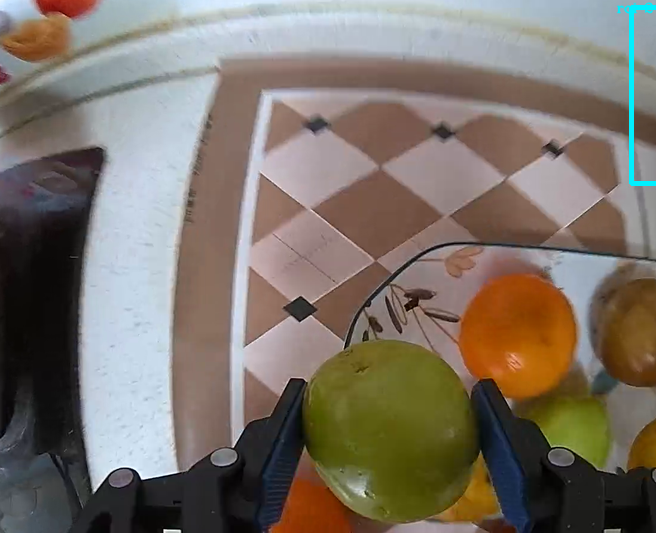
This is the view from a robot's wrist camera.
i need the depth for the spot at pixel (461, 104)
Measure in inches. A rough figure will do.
9
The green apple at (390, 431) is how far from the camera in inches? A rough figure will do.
3
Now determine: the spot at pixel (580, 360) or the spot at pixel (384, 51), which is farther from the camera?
spot at pixel (384, 51)
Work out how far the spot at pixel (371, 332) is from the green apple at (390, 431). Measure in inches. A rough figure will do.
4
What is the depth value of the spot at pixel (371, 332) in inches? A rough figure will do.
7
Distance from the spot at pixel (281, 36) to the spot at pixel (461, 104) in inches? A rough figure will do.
5
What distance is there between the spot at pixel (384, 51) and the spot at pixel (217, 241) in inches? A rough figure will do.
7
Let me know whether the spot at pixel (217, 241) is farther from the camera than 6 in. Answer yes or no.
Yes.
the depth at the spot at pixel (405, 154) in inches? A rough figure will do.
9
